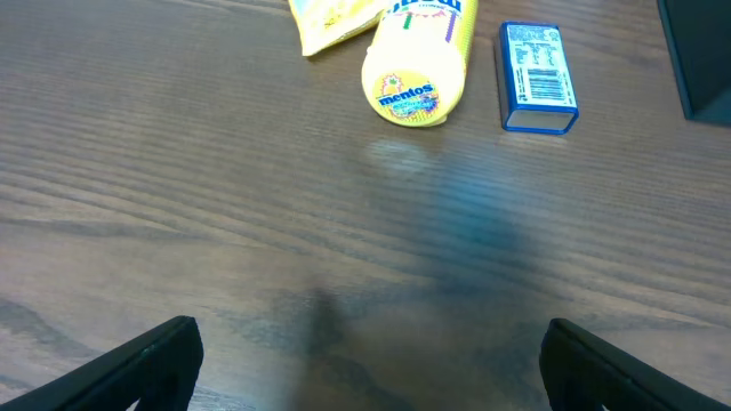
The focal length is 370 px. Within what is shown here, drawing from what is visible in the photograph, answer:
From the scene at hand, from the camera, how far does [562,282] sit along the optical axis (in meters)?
0.184

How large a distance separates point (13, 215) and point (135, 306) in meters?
0.095

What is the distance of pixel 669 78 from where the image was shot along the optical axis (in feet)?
0.825

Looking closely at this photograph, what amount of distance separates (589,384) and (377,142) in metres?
0.171

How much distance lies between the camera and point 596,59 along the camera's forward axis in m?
0.260

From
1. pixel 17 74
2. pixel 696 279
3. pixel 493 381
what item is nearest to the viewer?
pixel 493 381

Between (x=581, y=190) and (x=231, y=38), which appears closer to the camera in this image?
(x=581, y=190)

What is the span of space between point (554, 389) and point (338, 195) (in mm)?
141

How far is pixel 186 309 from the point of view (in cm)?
17.7

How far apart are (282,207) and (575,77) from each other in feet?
0.701

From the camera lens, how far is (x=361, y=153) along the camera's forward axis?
8.64 inches

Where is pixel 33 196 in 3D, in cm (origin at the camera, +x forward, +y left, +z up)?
(20.5, 18.7, 0.5)

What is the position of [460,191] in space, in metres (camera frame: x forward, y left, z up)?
(0.208, -0.052, 0.008)

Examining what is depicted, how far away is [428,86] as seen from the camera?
18.9 centimetres

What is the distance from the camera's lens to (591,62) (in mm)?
258

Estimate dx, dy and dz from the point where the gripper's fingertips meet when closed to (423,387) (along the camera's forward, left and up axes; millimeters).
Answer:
(66, -25, -46)

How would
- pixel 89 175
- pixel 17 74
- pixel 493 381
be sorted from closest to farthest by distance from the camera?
pixel 493 381
pixel 89 175
pixel 17 74

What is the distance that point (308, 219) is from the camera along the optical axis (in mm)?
199

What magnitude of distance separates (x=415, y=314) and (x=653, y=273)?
0.407 ft

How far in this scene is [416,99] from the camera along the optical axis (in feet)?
0.647

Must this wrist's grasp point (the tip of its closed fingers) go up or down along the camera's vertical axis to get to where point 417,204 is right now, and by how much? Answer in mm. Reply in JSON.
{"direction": "up", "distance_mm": 34}

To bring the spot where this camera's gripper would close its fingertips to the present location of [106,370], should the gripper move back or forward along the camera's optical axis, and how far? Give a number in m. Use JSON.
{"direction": "back", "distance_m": 0.031}

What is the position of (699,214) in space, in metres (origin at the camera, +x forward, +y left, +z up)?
(0.203, -0.183, -0.004)

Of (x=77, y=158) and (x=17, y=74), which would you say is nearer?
(x=77, y=158)

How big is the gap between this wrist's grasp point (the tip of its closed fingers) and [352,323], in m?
0.082

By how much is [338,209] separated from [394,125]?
67 mm

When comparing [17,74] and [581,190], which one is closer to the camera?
[581,190]
